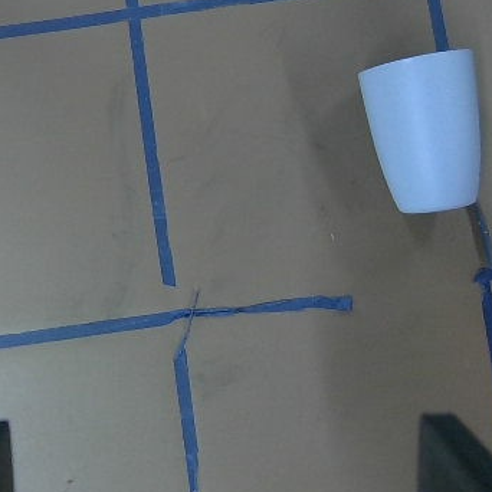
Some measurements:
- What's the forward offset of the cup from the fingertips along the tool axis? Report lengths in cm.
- 30.4 centimeters
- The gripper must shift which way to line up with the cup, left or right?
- right
